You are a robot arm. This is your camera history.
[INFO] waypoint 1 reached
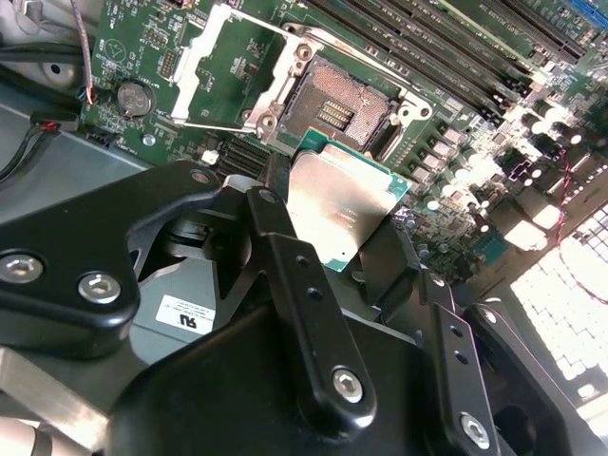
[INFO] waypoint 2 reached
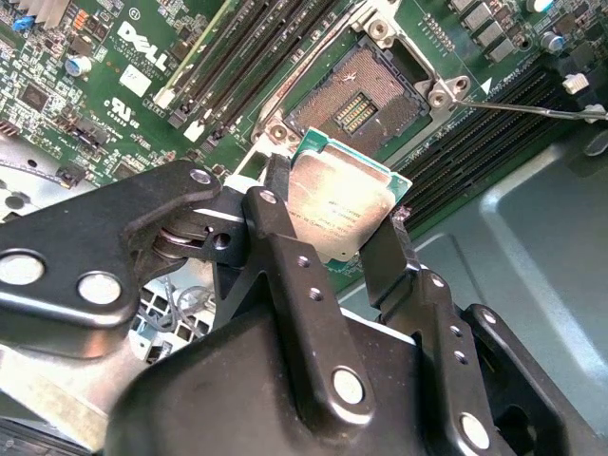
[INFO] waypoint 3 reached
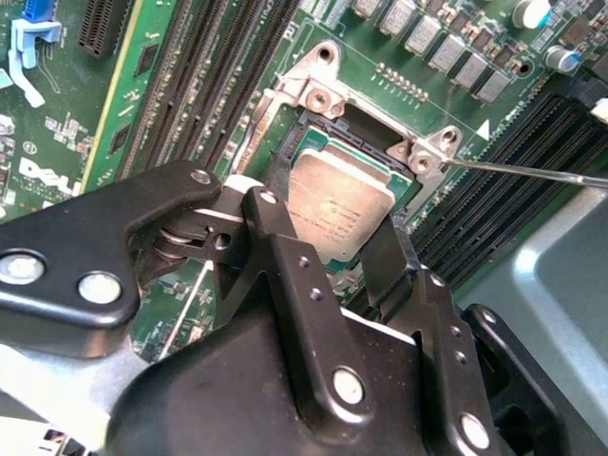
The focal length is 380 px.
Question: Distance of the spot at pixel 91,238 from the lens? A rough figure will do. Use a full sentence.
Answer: The distance between the lens and the spot at pixel 91,238 is 67 mm.

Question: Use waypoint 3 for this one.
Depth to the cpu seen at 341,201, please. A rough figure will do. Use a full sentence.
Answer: The camera is separated from the cpu seen at 341,201 by 141 mm.

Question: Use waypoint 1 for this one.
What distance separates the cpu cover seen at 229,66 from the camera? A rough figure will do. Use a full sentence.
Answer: The camera depth at the cpu cover seen at 229,66 is 220 mm.

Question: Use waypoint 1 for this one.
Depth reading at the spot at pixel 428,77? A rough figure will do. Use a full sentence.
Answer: The distance between the camera and the spot at pixel 428,77 comes out to 219 mm.

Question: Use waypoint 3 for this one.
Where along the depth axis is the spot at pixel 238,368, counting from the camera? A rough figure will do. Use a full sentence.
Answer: The range from the camera to the spot at pixel 238,368 is 61 mm.

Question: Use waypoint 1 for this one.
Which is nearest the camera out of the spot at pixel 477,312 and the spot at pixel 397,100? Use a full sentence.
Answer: In the depth comparison of the spot at pixel 477,312 and the spot at pixel 397,100, the closer one is the spot at pixel 477,312.

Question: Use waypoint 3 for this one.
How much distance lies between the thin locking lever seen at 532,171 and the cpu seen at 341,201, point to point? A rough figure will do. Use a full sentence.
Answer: The Euclidean distance from the thin locking lever seen at 532,171 to the cpu seen at 341,201 measures 62 mm.

